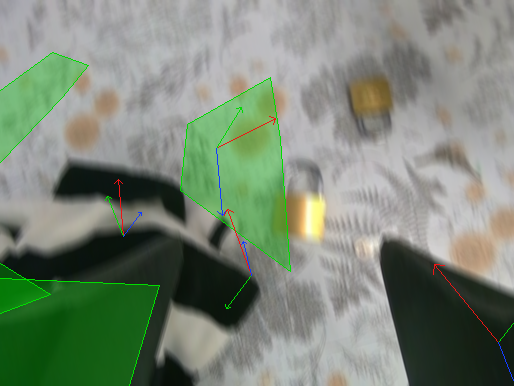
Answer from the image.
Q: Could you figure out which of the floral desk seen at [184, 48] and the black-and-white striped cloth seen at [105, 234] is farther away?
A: The floral desk.
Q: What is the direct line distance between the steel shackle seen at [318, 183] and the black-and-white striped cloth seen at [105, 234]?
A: 194 mm.
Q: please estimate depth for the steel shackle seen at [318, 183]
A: 327 mm.
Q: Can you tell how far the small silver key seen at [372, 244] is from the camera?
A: 316 mm.
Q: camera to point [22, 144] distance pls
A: 394 mm.
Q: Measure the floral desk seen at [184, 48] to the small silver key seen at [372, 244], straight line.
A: 277 mm.
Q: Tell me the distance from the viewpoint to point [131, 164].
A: 369 mm.
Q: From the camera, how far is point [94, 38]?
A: 390 mm.
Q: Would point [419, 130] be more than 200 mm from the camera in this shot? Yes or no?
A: Yes.
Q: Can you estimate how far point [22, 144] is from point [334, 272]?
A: 358 mm.
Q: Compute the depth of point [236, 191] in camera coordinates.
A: 346 mm.
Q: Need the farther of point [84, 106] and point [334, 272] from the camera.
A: Point [84, 106].
